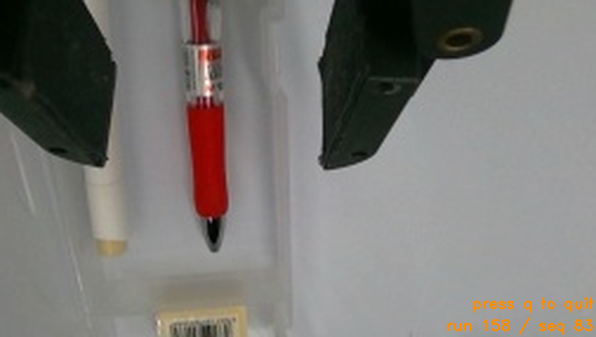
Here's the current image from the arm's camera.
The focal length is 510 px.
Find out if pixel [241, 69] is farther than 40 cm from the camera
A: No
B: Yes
A: No
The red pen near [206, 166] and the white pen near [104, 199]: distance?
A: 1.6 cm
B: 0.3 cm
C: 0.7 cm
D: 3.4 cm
D: 3.4 cm
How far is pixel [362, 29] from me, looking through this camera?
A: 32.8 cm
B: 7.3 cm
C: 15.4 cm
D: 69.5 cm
B: 7.3 cm
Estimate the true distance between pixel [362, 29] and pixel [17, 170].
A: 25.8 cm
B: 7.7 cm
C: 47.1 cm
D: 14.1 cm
D: 14.1 cm
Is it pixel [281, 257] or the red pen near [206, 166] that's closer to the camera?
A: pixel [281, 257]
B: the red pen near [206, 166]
B: the red pen near [206, 166]
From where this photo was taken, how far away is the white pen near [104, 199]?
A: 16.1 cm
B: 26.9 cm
A: 16.1 cm
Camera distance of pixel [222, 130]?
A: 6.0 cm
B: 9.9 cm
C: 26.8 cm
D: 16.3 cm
D: 16.3 cm
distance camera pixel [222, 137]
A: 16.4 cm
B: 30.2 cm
A: 16.4 cm
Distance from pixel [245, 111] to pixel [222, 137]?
1.3 cm.
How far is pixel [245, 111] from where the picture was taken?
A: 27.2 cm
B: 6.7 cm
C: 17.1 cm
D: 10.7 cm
C: 17.1 cm
